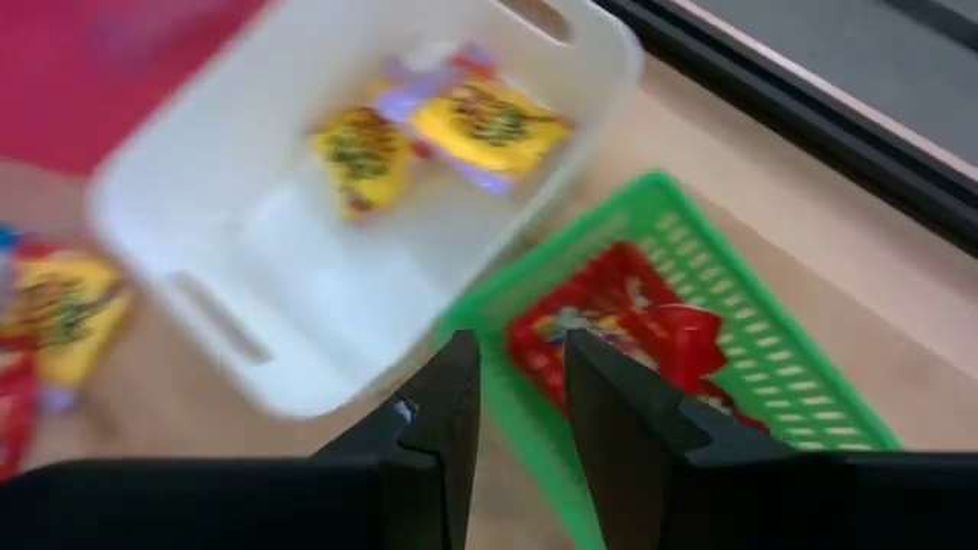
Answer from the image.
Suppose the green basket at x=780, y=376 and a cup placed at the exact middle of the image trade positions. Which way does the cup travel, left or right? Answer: right
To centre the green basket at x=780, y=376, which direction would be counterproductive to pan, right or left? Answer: left
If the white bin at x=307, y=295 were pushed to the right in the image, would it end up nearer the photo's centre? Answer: yes
